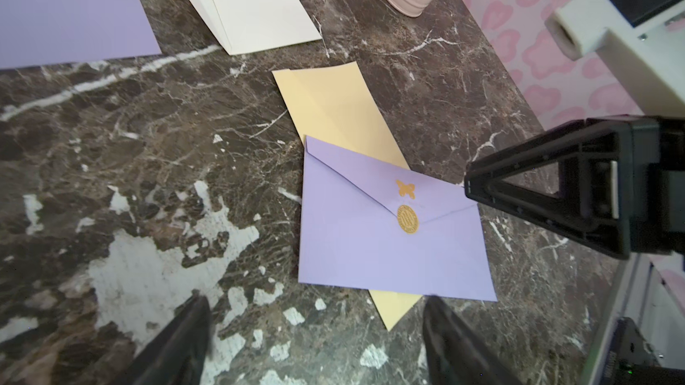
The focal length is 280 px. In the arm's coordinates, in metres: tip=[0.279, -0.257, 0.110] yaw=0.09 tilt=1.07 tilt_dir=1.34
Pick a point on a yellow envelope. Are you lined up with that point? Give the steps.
Yellow envelope: pixel (332, 107)
Where the gripper would land if lowered straight down: (238, 315)
Error right in the image ≈ 0.067 m
Error up in the image ≈ 0.168 m
Image right, in the arm's axes = (cos(yaw), sin(yaw)) = (cos(0.09), sin(0.09)) = (0.996, 0.090)
Image up, in the arm's axes = (-sin(yaw), cos(yaw)) = (-0.090, 0.996)
Move = error right × image right + error up × image up = 0.067 × (0.996, 0.090) + 0.168 × (-0.090, 0.996) = (0.052, 0.173) m
Goal = tip + move = (0.279, -0.257) + (0.052, 0.173) = (0.331, -0.084) m
Length of the move = √(0.052² + 0.173²) = 0.181 m
Lined up (within 0.02 m)? 0.181 ≥ 0.02, so no
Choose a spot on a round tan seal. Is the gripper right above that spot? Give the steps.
Round tan seal: pixel (406, 215)
Where the gripper would land if lowered straight down: (238, 315)
Error right in the image ≈ 0.147 m
Error up in the image ≈ 0.078 m
Image right, in the arm's axes = (cos(yaw), sin(yaw)) = (cos(0.09), sin(0.09)) = (0.996, 0.090)
Image up, in the arm's axes = (-sin(yaw), cos(yaw)) = (-0.090, 0.996)
Move = error right × image right + error up × image up = 0.147 × (0.996, 0.090) + 0.078 × (-0.090, 0.996) = (0.139, 0.091) m
Goal = tip + move = (0.279, -0.257) + (0.139, 0.091) = (0.418, -0.166) m
Length of the move = √(0.139² + 0.091²) = 0.166 m
Lined up (within 0.02 m)? 0.166 ≥ 0.02, so no
